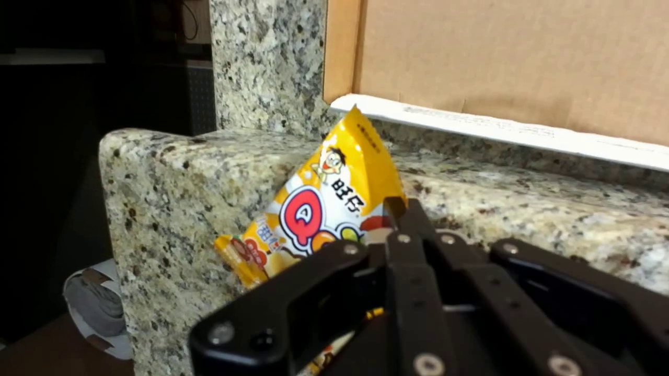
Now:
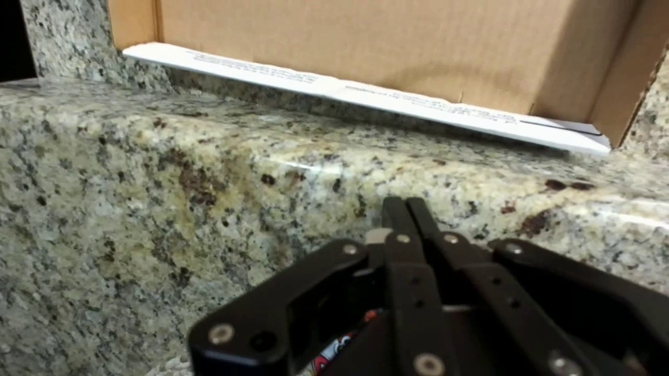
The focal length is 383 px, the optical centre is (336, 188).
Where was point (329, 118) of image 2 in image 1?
[555, 175]
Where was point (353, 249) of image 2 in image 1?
on the gripper
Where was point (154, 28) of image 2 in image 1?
[351, 80]
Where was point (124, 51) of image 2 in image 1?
[332, 104]
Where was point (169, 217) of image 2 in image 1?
hidden
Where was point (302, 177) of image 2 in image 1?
[639, 263]
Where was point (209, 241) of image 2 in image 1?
hidden
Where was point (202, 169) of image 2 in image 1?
[483, 243]
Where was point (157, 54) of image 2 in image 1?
[365, 106]
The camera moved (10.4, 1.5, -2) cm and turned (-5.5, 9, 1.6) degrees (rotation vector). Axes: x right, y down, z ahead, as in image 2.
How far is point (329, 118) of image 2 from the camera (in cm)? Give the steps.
In image 1: (555, 175)
Lens distortion: small
With the camera's turn undone = (555, 175) rotated by (5.5, -9, -1.6) degrees = (482, 135)
Disparity in x = 482 - 329 = 153 px
Pixels from centre = 482 - 336 = 146 px
Depth = (focal length * move right - pixels from centre * move ahead) / disparity = (383 * 10.4 - 146 * (-2)) / 153 = (3983.2 - (-292)) / 153 = 4275.2 / 153 = 27.9 cm
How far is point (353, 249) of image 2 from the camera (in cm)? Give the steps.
In image 1: it moves with the camera, so can't triangulate
Depth by eye: about 12.1 cm
